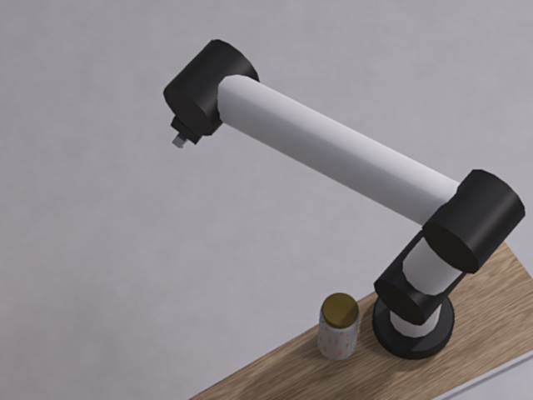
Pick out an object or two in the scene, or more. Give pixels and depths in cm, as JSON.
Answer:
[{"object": "jar", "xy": [338, 326], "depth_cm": 333.2}]

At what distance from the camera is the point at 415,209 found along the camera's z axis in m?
3.04

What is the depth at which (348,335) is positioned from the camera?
336.9cm

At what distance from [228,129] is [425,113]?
1.473 feet

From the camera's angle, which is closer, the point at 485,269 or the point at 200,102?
the point at 200,102

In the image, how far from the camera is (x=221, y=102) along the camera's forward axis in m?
3.21

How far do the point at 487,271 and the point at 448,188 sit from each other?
55.1cm

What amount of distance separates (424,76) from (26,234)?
0.98 meters

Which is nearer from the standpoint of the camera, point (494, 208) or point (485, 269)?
point (494, 208)

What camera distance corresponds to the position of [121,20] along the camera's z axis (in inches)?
183.77

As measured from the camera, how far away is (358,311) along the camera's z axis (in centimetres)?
336.2

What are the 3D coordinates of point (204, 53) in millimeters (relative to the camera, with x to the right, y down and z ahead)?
(-100, -236, 3250)

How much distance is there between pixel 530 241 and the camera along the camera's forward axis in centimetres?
442.3

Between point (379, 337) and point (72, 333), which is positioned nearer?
point (379, 337)

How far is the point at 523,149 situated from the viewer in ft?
14.84

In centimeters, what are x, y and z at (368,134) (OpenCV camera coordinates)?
(23.0, -14.7, 453.9)

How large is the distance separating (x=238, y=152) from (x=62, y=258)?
46.5 cm

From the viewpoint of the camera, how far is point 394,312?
335.3 cm
